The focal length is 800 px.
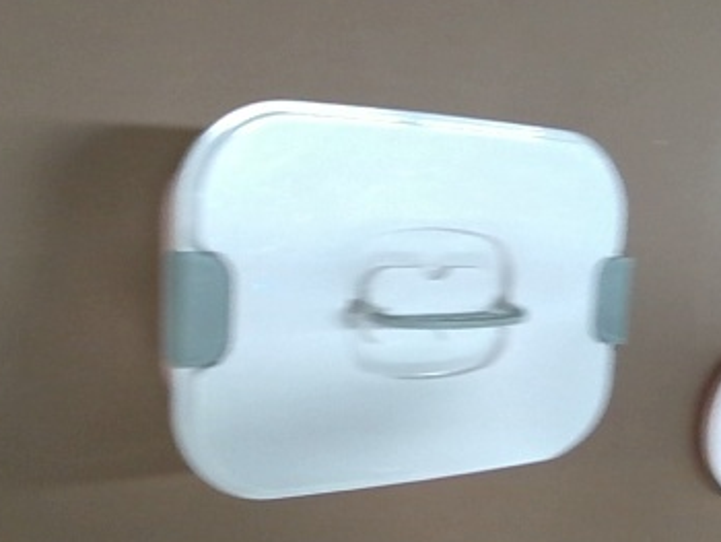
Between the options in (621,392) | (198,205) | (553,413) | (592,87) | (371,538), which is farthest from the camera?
(621,392)

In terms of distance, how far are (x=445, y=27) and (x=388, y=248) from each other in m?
0.266

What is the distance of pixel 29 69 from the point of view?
0.535 m

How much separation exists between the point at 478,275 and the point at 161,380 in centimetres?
24.8

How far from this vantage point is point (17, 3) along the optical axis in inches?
20.80

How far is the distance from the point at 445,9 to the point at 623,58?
203 mm

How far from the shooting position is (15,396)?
54.8cm

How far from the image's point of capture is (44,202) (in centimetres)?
54.7

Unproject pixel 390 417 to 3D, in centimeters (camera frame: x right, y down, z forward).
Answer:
(1.9, 9.4, 50.9)

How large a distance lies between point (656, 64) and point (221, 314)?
547 millimetres

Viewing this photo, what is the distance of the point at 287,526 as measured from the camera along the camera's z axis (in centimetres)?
65.3

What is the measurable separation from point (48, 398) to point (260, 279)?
0.208 meters

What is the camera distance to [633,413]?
823 millimetres

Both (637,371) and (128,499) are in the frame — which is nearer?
(128,499)

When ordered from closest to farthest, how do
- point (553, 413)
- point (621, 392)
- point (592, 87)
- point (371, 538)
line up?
point (553, 413)
point (371, 538)
point (592, 87)
point (621, 392)

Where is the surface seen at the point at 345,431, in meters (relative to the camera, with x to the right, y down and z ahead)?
(-0.010, 0.101, 0.495)

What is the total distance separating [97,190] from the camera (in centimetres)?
56.1

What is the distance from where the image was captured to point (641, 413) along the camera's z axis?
82.9cm

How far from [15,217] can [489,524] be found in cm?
49.7

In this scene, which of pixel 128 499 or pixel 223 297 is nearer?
pixel 223 297

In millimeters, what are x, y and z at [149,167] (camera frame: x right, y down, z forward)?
(-151, -73, 576)

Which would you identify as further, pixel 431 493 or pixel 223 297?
pixel 431 493

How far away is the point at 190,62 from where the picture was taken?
0.582 m
